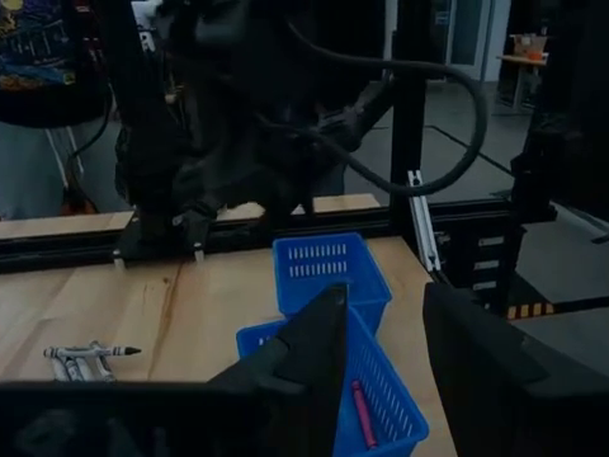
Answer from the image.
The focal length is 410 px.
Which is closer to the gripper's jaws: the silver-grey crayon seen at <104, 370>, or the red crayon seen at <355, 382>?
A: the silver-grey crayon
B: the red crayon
B

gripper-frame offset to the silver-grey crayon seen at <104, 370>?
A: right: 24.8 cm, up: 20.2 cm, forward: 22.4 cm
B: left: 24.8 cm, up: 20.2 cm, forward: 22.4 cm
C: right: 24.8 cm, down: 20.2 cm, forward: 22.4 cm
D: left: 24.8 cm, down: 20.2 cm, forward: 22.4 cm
D

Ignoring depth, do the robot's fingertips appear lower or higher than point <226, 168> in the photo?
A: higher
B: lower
B

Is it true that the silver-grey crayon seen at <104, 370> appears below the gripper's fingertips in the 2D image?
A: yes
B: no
A

